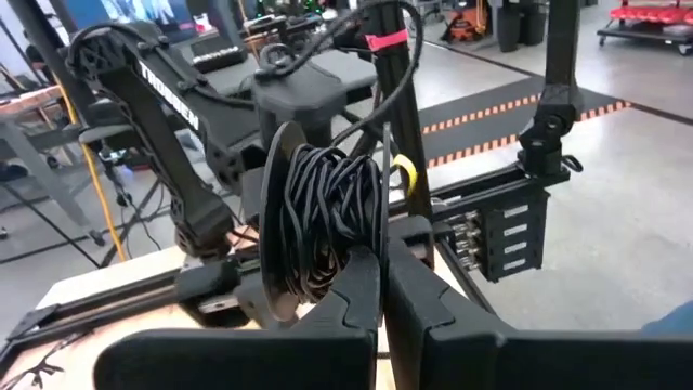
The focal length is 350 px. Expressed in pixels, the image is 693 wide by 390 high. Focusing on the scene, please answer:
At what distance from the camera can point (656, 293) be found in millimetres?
1169

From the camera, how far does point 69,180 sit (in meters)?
2.630

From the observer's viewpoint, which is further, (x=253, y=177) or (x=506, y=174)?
(x=506, y=174)

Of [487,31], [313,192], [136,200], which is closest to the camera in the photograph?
[313,192]

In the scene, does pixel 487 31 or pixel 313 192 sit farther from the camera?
pixel 487 31

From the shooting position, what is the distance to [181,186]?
1.663ft

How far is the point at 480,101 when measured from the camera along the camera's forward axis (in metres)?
2.792

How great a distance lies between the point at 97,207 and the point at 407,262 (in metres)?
3.186

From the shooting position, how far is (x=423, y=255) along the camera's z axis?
0.249m

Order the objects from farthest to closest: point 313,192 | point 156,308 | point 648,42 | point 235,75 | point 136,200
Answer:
point 648,42 → point 136,200 → point 235,75 → point 156,308 → point 313,192

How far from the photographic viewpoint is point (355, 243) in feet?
0.362

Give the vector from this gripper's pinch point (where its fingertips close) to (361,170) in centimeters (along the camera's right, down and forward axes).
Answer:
(-0.6, -2.8, 0.8)

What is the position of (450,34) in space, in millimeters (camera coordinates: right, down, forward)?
(1248, -2013, 4282)

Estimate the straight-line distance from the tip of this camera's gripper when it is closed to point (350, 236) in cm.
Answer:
1.2

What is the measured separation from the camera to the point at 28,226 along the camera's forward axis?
2.827 meters

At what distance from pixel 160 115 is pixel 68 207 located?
8.158 feet

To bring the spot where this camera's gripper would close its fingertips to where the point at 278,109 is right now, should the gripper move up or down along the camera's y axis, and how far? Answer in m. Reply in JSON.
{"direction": "up", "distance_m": 0.083}

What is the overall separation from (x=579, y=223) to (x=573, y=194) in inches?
9.02

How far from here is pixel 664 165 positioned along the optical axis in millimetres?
1703

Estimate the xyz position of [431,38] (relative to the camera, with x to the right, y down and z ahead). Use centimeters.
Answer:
(111.3, -216.2, 472.9)

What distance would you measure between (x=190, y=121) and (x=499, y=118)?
97.33 inches

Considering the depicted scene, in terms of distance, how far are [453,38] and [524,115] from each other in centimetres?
238.7

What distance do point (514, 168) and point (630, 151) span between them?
66.81 inches

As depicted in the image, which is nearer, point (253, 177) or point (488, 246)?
point (253, 177)

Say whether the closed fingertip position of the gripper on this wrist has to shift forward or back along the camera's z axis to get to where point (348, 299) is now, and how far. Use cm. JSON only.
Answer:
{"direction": "back", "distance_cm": 4.2}

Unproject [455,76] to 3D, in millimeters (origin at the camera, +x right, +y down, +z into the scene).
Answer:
(1054, -1211, 3477)

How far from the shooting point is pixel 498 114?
8.199 ft
